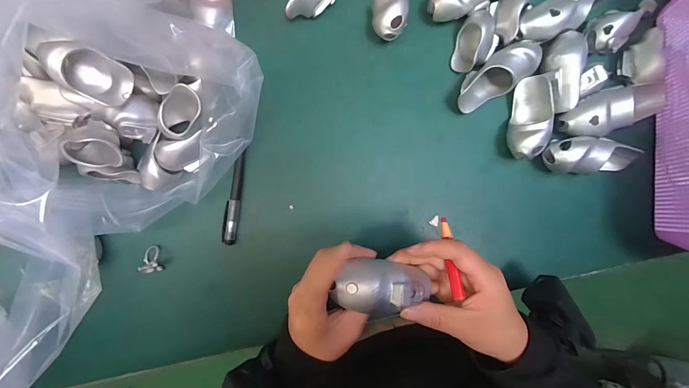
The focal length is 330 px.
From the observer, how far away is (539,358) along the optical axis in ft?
0.859

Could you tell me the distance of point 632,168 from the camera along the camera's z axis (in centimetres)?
33.5

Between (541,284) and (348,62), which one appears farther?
(348,62)

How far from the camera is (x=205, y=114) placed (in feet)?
0.941

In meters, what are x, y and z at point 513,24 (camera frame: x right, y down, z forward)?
(0.162, -0.163, 0.314)

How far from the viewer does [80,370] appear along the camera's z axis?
30.0 cm

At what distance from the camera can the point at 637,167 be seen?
0.335 m

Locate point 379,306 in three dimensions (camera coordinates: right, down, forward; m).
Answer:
(0.024, 0.078, 0.227)

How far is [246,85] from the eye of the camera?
0.867 feet

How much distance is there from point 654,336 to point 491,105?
1399 mm

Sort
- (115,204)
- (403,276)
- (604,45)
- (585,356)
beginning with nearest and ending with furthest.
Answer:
(403,276), (115,204), (604,45), (585,356)

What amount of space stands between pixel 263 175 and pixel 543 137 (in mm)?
275

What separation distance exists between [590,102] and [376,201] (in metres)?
0.227

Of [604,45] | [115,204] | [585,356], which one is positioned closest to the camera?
[115,204]

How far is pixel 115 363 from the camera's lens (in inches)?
12.16

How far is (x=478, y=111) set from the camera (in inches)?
13.30

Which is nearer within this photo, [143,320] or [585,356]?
[143,320]

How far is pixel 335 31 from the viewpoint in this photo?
34.0cm

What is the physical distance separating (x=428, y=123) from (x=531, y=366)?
0.233 meters

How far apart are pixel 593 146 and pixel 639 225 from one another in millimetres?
114

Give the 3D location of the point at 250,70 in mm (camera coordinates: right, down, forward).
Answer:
(-76, -100, 265)

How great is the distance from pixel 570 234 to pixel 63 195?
480mm
